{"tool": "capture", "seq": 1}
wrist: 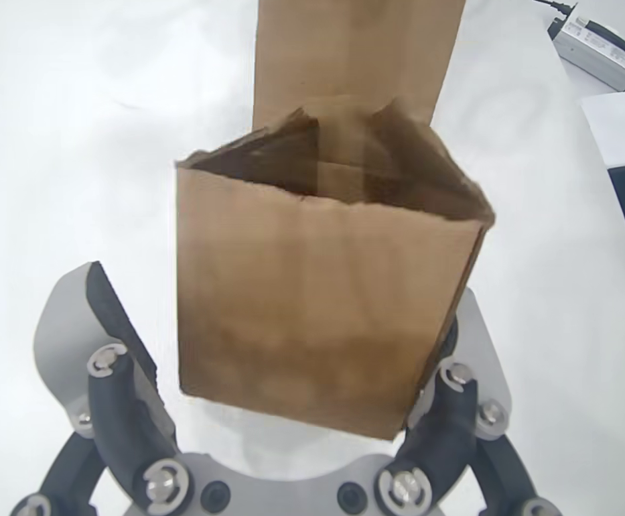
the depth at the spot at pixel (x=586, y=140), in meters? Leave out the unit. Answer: 0.219
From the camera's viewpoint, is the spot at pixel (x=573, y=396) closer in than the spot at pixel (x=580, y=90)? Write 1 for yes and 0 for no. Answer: 1
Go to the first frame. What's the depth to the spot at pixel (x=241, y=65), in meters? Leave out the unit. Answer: 0.223
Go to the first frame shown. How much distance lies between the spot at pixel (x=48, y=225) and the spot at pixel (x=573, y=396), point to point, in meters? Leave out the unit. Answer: 0.330
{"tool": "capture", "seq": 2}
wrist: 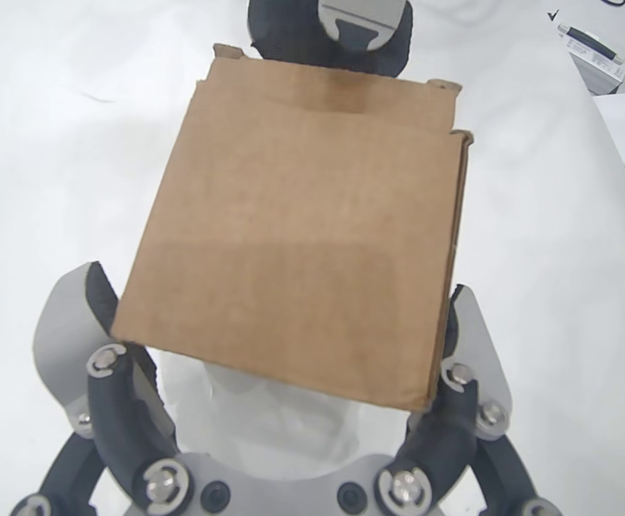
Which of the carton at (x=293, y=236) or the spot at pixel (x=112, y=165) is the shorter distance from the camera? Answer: carton at (x=293, y=236)
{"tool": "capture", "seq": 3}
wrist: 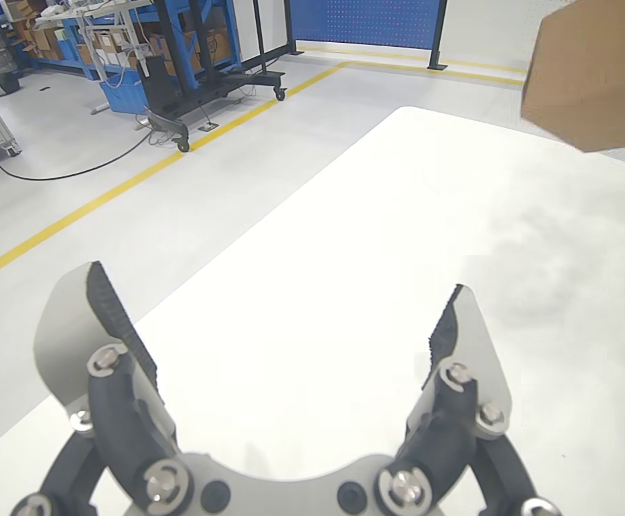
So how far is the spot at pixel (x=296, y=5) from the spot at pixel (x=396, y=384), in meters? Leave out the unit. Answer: 3.864
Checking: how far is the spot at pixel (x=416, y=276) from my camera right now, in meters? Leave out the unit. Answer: 0.412
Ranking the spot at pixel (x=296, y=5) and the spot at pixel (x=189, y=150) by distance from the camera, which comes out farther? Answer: spot at pixel (x=296, y=5)
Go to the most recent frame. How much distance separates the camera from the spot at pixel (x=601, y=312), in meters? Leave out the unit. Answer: 0.375
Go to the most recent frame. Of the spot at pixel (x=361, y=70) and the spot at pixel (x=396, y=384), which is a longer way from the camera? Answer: spot at pixel (x=361, y=70)
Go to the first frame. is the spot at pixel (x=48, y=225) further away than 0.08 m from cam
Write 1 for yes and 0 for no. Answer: 1
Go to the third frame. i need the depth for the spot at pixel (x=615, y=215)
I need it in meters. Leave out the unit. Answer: 0.499
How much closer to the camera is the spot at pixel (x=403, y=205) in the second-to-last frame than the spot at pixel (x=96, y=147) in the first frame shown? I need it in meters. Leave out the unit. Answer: 0.118
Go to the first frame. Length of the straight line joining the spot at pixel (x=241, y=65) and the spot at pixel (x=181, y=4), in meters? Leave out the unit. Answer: 0.078
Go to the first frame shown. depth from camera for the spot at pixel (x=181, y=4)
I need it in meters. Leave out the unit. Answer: 0.235
